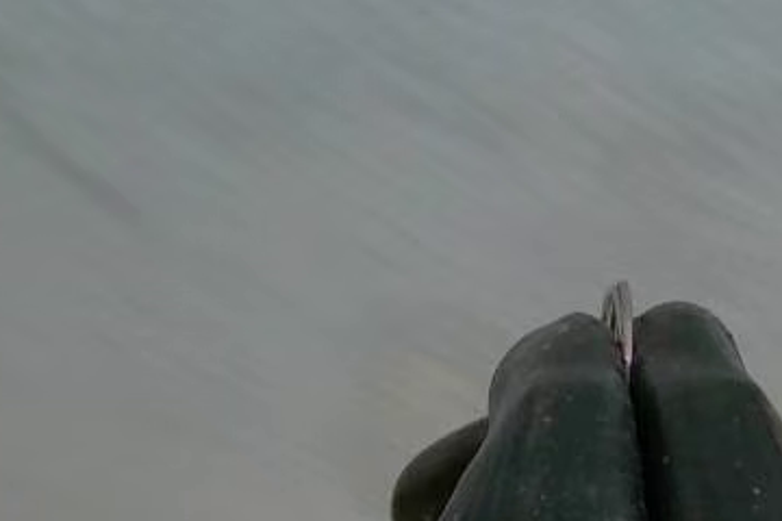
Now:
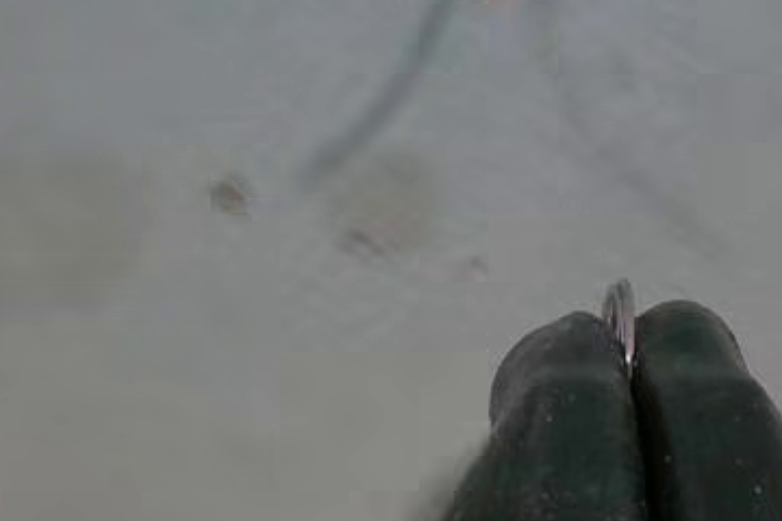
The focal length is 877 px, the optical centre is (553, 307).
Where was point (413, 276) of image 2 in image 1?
[140, 331]
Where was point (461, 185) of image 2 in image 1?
[165, 264]
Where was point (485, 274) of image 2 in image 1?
[187, 329]
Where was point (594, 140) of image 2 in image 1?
[246, 232]
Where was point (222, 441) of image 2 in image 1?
[16, 463]
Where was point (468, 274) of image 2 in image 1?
[176, 330]
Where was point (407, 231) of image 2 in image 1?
[133, 297]
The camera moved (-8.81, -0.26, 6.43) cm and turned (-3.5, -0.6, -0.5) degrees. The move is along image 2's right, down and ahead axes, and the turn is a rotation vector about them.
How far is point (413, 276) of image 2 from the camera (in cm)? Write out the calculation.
In image 1: (140, 331)
Lens distortion: small
Without the rotation = (140, 331) rotated by (3.5, 0.6, 0.5) degrees = (151, 274)
Disparity in x = 151 - 413 = -262 px
Pixels from centre = 151 - 553 = -402 px
Depth = (focal length * move right - pixels from centre * move ahead) / disparity = (877 * (-8.81) - (-402) * 6.43) / (-262) = (-7726.37 - (-2584.86)) / (-262) = -5141.51 / (-262) = 19.6 cm
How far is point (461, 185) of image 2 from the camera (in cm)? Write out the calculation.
In image 1: (165, 264)
Lens distortion: small
Without the rotation = (165, 264) rotated by (3.5, 0.6, 0.5) degrees = (175, 207)
Disparity in x = 175 - 461 = -286 px
Pixels from centre = 175 - 553 = -378 px
Depth = (focal length * move right - pixels from centre * move ahead) / disparity = (877 * (-8.81) - (-378) * 6.43) / (-286) = (-7726.37 - (-2430.54)) / (-286) = -5295.83 / (-286) = 18.5 cm
